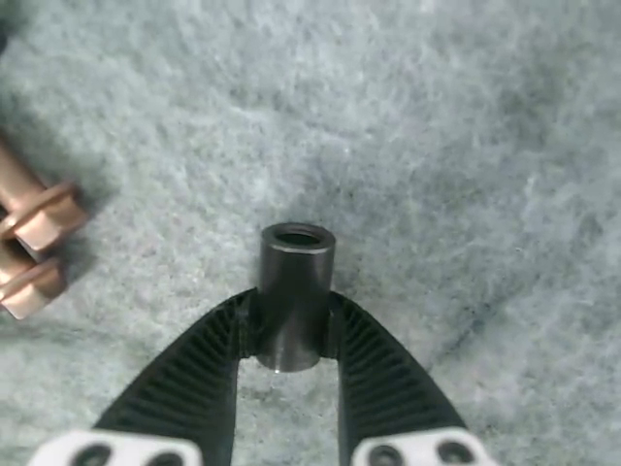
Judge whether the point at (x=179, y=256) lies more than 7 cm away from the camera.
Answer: yes
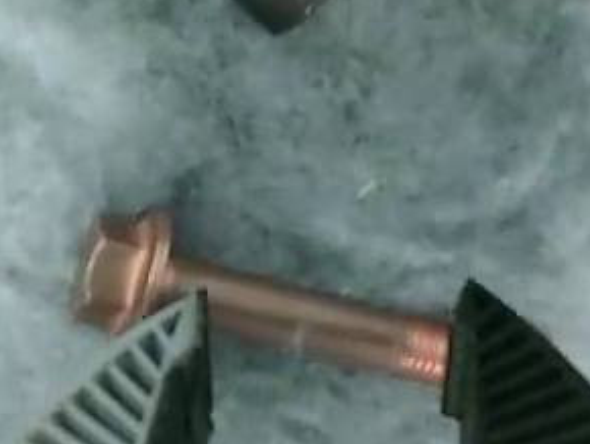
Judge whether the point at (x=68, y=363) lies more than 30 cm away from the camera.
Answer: no
